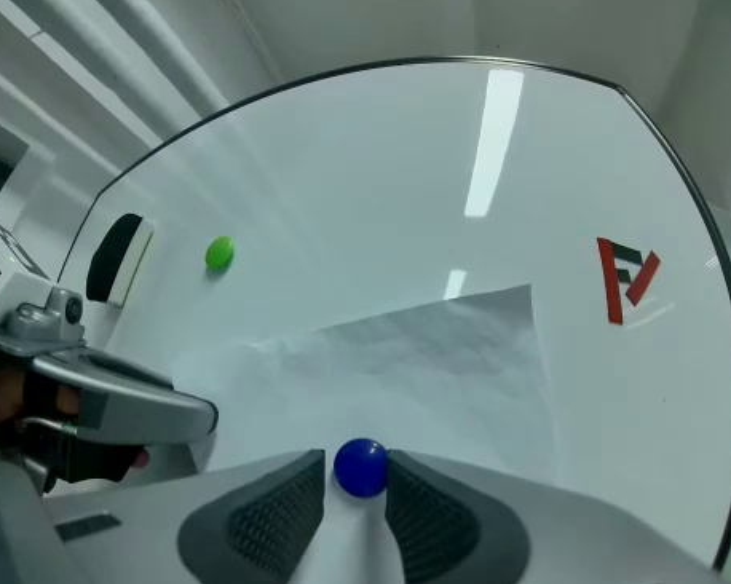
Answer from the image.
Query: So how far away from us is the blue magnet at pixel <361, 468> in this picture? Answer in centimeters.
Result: 10.1 centimeters
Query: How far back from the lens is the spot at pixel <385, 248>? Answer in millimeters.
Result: 152 millimeters
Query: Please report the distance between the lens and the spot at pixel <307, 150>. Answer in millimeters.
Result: 217 millimeters
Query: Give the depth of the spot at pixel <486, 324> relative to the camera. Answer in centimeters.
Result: 12.1 centimeters
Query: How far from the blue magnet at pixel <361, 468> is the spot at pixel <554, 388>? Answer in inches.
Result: 4.2 inches
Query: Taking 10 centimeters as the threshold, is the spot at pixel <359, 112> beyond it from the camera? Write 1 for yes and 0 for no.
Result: 1
